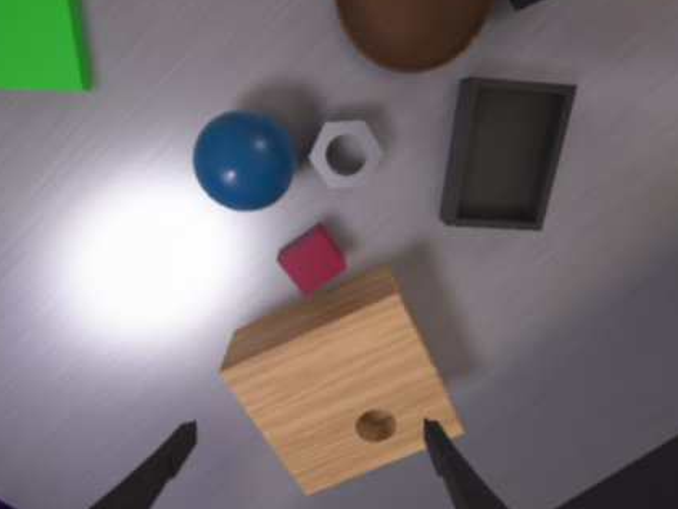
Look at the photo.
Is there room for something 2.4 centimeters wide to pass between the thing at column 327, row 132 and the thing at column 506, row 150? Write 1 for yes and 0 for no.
1

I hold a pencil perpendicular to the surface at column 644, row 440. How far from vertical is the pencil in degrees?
0

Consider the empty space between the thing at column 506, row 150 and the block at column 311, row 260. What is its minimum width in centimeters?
6.9

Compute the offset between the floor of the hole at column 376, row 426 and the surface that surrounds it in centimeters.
1.8

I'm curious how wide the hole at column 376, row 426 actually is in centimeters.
2.8

